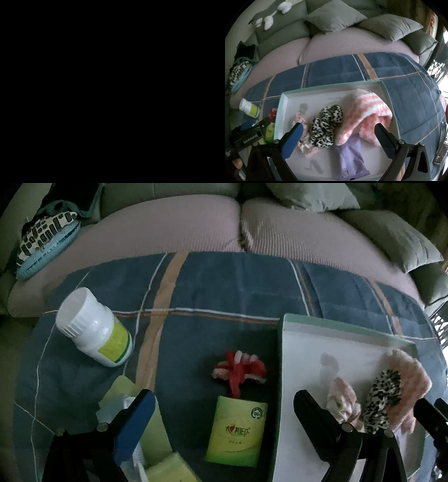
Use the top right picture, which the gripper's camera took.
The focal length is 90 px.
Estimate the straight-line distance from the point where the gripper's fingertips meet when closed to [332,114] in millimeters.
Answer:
37

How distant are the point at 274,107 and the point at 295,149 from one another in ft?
0.533

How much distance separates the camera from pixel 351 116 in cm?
14.6

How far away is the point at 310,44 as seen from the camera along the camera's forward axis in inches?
18.43

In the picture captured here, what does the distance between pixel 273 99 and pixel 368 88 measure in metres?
0.325

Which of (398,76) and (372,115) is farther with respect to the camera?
(398,76)

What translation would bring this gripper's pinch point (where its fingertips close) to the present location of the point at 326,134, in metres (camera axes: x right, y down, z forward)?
(-0.022, 0.035, 0.028)

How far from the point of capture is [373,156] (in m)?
0.143

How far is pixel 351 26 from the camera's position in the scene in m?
0.522

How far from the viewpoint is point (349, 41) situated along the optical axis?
387 millimetres

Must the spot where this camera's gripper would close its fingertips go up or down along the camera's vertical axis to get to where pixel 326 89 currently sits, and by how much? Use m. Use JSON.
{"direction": "up", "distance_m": 0.060}

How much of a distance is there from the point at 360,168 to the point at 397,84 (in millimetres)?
242

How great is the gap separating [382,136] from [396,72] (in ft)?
0.828

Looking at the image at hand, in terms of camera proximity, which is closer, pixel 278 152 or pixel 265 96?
pixel 278 152

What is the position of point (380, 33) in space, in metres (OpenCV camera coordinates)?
(0.261, -0.395, 0.367)

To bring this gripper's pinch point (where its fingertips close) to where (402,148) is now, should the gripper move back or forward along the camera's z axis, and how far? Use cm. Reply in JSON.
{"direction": "back", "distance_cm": 7.8}

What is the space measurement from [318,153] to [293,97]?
178 mm

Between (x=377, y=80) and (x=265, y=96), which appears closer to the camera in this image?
(x=377, y=80)

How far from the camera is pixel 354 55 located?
317mm

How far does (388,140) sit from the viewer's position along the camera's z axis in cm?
6.7

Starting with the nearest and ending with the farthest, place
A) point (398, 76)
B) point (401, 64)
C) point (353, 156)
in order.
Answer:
point (353, 156)
point (398, 76)
point (401, 64)

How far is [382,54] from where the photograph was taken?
295 mm

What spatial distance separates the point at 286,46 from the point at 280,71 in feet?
1.388

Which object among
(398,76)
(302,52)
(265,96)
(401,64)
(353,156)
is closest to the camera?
(353,156)

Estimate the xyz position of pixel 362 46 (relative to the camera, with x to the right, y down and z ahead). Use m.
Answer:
(0.121, -0.253, 0.352)

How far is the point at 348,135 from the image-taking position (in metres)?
0.145

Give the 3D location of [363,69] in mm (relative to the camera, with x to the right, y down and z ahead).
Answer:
(85, -94, 263)
